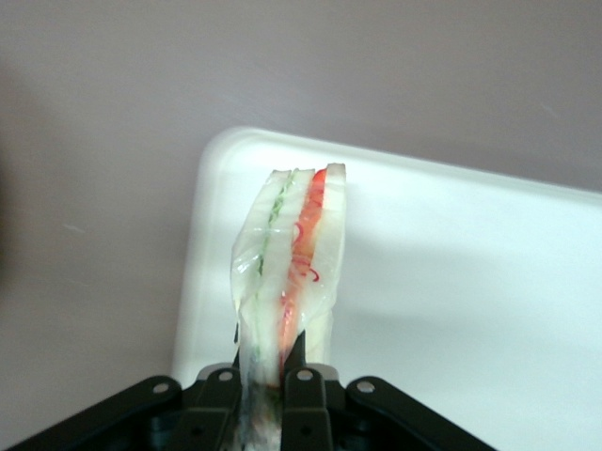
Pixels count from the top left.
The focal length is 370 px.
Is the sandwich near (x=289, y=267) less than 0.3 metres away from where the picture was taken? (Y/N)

Y

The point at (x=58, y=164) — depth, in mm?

273 millimetres

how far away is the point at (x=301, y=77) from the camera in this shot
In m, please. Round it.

0.27 metres

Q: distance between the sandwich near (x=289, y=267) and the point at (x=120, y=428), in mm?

76 millimetres

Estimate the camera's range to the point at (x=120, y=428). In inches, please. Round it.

4 inches

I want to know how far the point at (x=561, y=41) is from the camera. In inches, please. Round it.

10 inches

